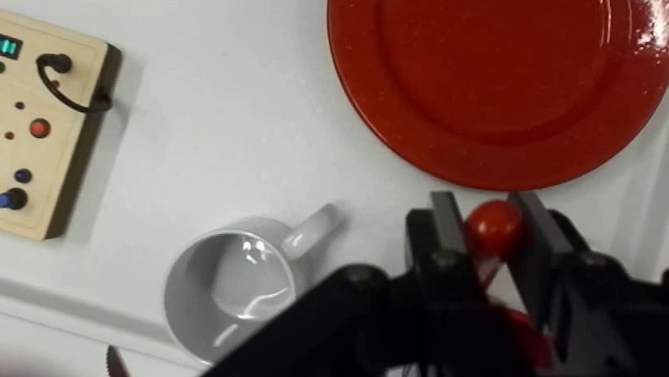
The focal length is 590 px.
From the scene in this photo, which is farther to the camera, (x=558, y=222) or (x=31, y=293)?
(x=31, y=293)

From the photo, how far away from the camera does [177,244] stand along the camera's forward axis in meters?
0.46

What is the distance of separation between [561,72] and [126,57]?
12.97 inches

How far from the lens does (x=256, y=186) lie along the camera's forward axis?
0.45 m

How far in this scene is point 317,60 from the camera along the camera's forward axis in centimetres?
44.9

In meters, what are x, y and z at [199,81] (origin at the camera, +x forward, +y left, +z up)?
(0.454, 0.101, 0.081)

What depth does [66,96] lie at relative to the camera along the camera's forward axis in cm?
39.1

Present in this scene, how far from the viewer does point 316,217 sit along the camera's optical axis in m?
0.38

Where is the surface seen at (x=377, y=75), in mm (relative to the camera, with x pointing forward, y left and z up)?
(430, -31, 82)

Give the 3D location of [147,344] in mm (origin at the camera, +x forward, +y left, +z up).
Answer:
(448, 136, -114)

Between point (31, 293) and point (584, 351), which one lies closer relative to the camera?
point (584, 351)

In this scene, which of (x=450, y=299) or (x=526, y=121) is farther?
(x=526, y=121)

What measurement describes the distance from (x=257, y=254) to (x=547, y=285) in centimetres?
33.3

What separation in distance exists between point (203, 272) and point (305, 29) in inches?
7.62

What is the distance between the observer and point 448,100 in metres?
0.44

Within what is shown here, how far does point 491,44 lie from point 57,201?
33.5 cm

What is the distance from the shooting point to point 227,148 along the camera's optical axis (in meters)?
0.45

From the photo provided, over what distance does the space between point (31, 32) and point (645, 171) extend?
0.46 metres

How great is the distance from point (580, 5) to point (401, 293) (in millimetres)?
394

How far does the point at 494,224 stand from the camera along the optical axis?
0.15 metres

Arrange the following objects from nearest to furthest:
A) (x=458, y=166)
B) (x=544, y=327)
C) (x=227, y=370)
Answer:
(x=227, y=370), (x=544, y=327), (x=458, y=166)

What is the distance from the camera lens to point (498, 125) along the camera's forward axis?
439 mm

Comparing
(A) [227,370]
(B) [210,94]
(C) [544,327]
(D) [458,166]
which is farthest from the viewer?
(B) [210,94]
